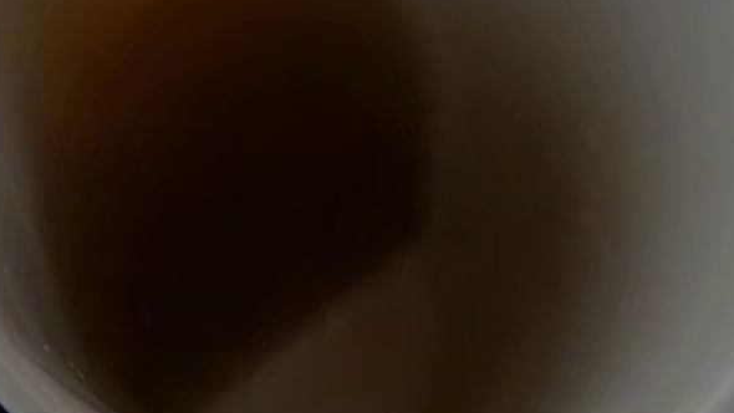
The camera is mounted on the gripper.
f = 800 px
Please tell me the depth of the small white handleless cup at x=565, y=87 as seen from the camera. (in centimetres)
9.1cm

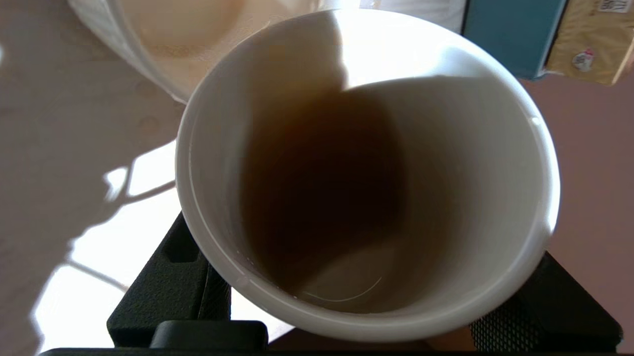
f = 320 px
Please tell me the depth of the spot at pixel x=107, y=120 as seen from the camera. (in centimetres)
18.0cm

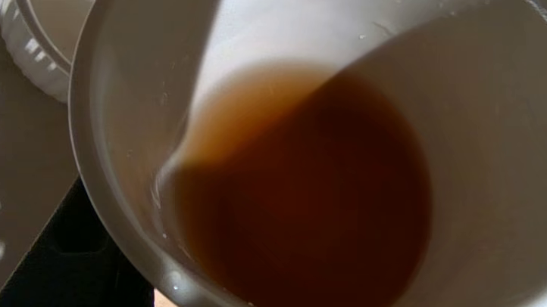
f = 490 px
Please tell me the depth of the cup at x=482, y=101 as seen from the camera. (in centimetres)
9.8cm

